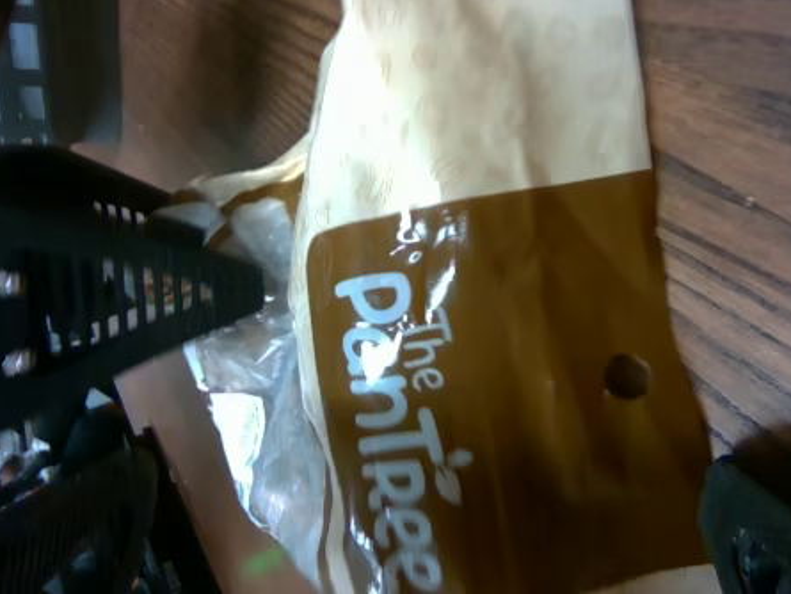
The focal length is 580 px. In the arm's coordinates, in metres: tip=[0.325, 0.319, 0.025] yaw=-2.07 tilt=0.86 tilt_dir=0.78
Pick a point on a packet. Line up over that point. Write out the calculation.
Packet: at (502, 406)
Going straight down, the gripper lands at: (477, 460)
Error right in the image ≈ 0.001 m
Error up in the image ≈ 0.009 m
Image right, in the arm's axes = (cos(yaw), sin(yaw)) = (cos(-2.07), sin(-2.07)) = (-0.479, -0.878)
Image up, in the arm's axes = (-sin(yaw), cos(yaw)) = (0.878, -0.479)
Move = error right × image right + error up × image up = 0.001 × (-0.479, -0.878) + 0.009 × (0.878, -0.479) = (0.007, -0.005) m
New position = tip + move = (0.325, 0.319) + (0.007, -0.005) = (0.332, 0.314) m
Length of the move = √(0.007² + (-0.005)²) = 0.009 m
Lined up already (within 0.02 m)? 0.009 < 0.02, so yes
